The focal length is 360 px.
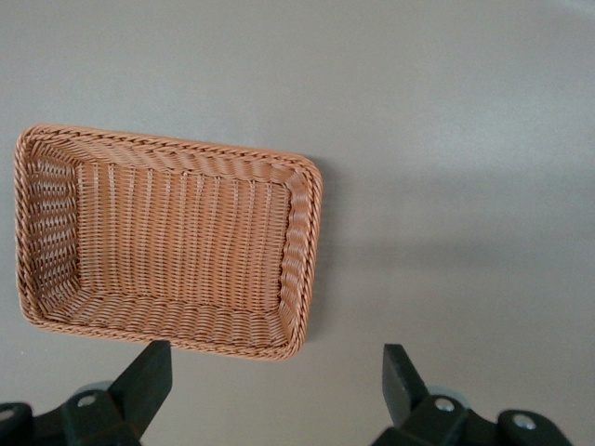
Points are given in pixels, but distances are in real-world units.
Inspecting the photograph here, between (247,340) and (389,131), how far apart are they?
0.31 meters

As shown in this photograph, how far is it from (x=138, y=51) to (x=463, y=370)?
595mm

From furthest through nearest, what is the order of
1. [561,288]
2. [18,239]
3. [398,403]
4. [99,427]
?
[561,288], [18,239], [398,403], [99,427]

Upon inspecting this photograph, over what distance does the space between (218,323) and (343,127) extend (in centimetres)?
29.4

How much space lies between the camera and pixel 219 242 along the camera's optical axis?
46.6cm

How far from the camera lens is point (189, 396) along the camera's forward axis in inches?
20.13

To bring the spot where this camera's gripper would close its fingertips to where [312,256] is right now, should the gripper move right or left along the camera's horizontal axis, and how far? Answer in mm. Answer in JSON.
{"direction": "right", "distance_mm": 24}

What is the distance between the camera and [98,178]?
1.488ft

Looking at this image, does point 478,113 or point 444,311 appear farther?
point 444,311

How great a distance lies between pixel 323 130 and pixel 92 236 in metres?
0.33

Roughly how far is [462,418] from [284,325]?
36.8cm

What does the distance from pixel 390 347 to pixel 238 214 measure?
0.34 metres

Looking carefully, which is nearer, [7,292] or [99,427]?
[99,427]

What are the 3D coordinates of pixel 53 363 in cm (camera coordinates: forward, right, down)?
(50.6, -35.0, 19.4)

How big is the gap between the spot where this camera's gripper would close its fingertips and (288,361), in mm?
359

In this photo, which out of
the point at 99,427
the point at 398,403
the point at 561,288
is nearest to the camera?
the point at 99,427

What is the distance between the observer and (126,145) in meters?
0.40

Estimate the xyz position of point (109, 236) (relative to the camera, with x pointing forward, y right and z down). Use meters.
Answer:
(0.468, -0.250, 0.012)

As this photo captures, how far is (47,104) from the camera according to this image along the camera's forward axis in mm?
446

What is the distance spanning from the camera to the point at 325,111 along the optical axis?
1.454ft

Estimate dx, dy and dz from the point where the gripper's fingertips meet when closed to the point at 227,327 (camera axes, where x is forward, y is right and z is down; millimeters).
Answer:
(293, -83, 66)

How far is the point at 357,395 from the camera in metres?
0.51

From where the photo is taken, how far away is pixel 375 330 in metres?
0.49

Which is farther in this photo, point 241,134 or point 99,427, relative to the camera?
point 241,134

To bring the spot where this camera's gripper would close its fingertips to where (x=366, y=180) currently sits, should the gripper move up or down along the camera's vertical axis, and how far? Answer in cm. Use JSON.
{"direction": "up", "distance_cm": 12.1}

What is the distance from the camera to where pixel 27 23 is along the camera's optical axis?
0.43 meters

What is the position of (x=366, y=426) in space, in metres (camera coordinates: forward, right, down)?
(0.515, 0.095, 0.287)
